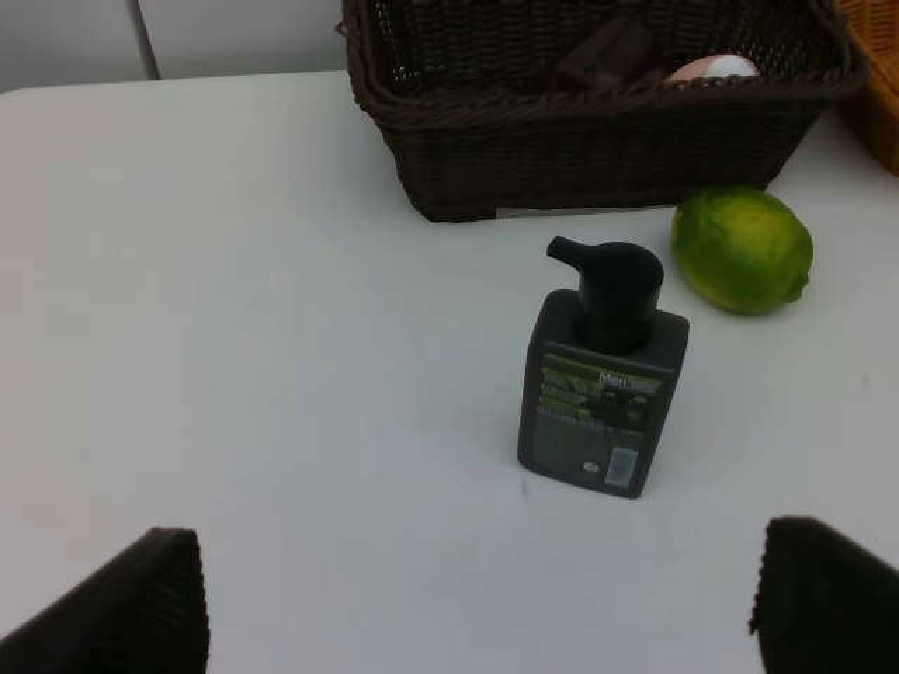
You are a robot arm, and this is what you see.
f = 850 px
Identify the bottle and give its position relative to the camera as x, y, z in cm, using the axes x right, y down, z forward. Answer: (6.1, 0.4, 34.5)
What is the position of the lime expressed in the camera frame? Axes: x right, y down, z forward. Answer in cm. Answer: (15.3, -5.2, 46.1)
